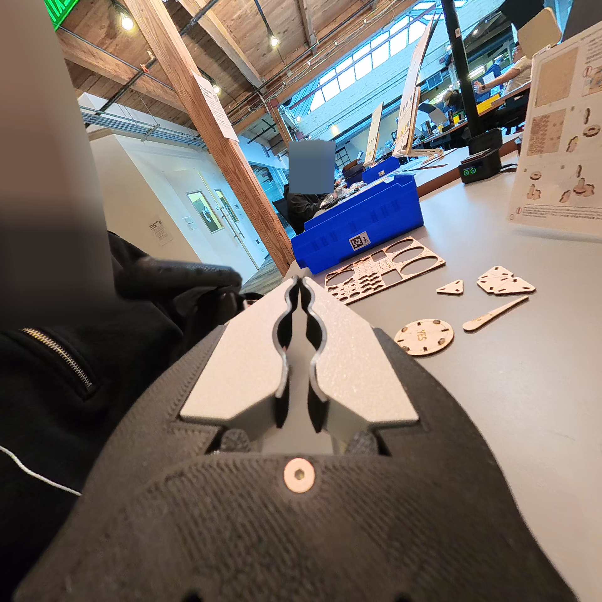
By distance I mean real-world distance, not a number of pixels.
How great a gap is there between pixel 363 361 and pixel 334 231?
50.8 centimetres

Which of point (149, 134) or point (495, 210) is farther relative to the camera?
point (149, 134)

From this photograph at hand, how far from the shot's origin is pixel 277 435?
0.751ft

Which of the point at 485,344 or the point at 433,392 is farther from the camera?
the point at 485,344

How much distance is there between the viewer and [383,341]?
8.8 cm

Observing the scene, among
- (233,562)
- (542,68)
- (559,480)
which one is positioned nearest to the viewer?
(233,562)

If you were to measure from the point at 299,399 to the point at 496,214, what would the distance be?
0.417m

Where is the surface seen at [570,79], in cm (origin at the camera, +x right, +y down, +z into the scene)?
(25.4, -20.9, 23.8)

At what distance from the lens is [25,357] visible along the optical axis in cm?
21.5

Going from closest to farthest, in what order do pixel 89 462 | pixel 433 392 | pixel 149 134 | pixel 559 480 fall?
pixel 433 392 < pixel 559 480 < pixel 89 462 < pixel 149 134

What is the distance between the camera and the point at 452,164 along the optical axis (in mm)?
821

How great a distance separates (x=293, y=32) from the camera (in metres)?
4.292

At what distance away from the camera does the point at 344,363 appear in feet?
0.261

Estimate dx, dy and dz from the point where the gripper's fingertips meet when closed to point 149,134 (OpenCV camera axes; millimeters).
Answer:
(-2323, -2544, 3718)

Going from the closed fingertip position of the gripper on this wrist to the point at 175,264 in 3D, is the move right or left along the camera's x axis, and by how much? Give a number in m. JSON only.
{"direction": "left", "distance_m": 0.107}

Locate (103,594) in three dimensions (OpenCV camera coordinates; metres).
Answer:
(-0.029, 0.043, 0.037)

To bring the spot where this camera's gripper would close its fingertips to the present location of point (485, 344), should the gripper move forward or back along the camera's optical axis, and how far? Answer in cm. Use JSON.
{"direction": "forward", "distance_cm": 5.0}

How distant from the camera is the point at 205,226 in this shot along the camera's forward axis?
175.48 inches

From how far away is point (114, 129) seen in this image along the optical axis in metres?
3.535

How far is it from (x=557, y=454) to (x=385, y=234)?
47.8 cm

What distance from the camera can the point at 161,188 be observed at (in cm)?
382.2

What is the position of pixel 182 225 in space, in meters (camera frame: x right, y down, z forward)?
(-1.842, -1.172, 3.909)

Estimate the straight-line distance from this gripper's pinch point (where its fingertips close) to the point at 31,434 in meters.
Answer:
0.253

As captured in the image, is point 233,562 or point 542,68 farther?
point 542,68

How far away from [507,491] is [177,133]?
575.7cm

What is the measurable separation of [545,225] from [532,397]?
23.4cm

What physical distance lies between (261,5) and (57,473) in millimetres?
5355
